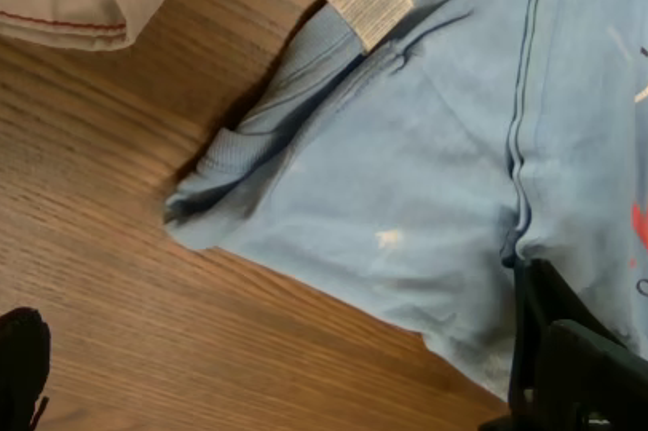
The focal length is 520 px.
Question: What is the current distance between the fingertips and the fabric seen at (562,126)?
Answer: approx 20.0cm

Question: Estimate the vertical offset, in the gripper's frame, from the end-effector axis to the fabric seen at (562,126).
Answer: down 2.3cm

